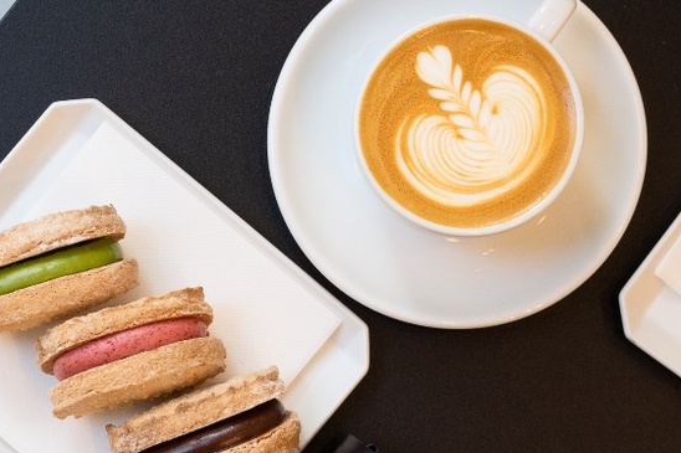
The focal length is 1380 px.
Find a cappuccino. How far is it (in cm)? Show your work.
Pixel: (469, 124)
Edges: (359, 134), (578, 112)
Size in pixels = √((578 - 359)² + (134 - 112)²) = 220 px
Actual size ≈ 8.4 cm
Depth = focal length · actual size / size in pixels = 1380 · 8.4 / 220 = 52.7 cm
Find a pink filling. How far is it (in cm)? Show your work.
Pixel: (126, 345)
Edges: (52, 366), (203, 322)
Size in pixels = √((203 - 52)² + (366 - 322)²) = 157 px
Actual size ≈ 6.1 cm
Depth = focal length · actual size / size in pixels = 1380 · 6.1 / 157 = 53.6 cm
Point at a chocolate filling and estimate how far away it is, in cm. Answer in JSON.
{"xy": [205, 441], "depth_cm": 52.9}
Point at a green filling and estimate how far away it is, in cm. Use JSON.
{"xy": [42, 268], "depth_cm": 53.2}
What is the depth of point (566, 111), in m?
0.523
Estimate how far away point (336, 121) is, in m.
0.552
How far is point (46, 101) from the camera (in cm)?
56.9
